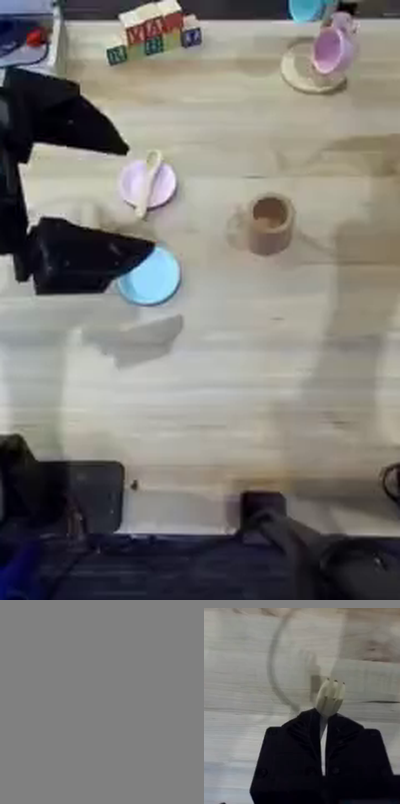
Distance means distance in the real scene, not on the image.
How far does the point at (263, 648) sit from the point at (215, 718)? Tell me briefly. Somewhere around 5.1 inches.
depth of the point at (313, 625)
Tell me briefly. About 9.7 inches from the camera.
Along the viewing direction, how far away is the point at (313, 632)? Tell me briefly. 9.8 inches.
